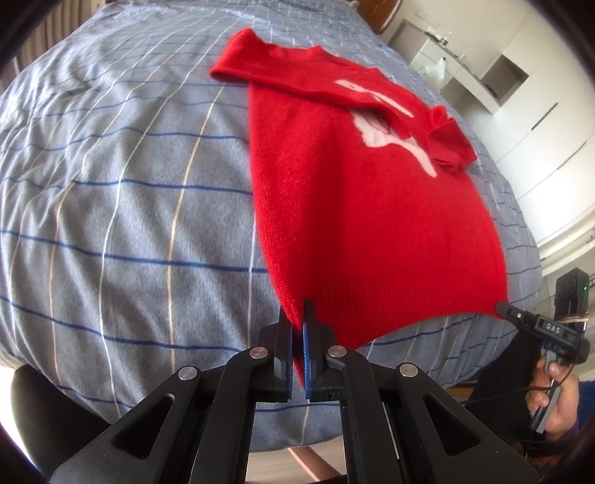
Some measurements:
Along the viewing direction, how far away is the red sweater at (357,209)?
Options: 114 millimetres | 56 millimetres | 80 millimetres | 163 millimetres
163 millimetres
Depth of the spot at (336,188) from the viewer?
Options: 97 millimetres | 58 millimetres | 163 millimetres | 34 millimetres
163 millimetres
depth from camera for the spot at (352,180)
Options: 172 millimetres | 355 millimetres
172 millimetres
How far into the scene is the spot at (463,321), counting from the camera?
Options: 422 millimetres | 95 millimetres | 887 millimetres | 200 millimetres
200 millimetres
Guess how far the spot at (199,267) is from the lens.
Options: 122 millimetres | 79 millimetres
122 millimetres
